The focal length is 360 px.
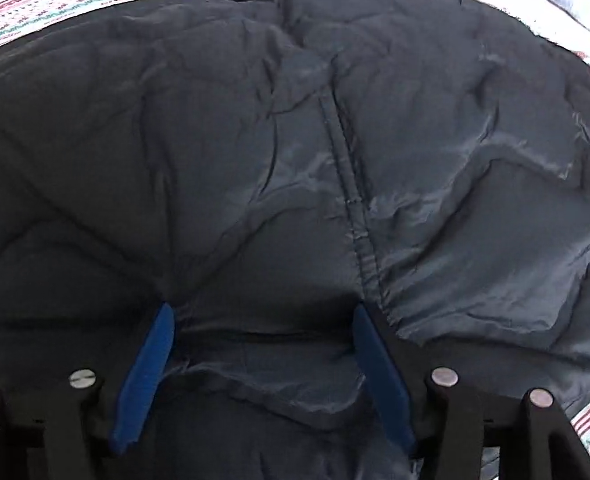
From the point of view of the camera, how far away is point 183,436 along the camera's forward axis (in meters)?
0.105

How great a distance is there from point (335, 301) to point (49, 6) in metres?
0.466

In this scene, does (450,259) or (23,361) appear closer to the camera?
(23,361)

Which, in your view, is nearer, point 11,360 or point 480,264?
point 11,360

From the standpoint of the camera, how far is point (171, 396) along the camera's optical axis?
0.368 ft

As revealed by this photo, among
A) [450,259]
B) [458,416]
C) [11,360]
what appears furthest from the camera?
[450,259]

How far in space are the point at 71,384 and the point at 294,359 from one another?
0.245 ft

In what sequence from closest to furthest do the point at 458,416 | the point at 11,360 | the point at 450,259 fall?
the point at 458,416, the point at 11,360, the point at 450,259

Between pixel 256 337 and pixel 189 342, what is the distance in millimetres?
24

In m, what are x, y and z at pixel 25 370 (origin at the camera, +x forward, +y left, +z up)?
(0.096, 0.096, -0.050)

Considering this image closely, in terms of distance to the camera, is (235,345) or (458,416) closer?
(458,416)

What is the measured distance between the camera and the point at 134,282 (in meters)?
0.122

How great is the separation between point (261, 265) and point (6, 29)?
0.432 m

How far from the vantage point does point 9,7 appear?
295 millimetres

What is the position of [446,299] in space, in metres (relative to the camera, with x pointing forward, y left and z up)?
(0.136, -0.062, -0.025)

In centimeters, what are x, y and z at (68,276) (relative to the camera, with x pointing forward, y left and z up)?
(11.7, 8.6, -1.5)

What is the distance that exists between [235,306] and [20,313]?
3.40 inches

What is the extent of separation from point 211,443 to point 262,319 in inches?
1.92

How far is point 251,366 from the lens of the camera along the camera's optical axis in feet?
0.387

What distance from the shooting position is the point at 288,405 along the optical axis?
0.379 feet

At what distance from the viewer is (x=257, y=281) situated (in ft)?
0.423

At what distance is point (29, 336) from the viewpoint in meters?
0.104

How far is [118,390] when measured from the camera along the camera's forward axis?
2.77 inches
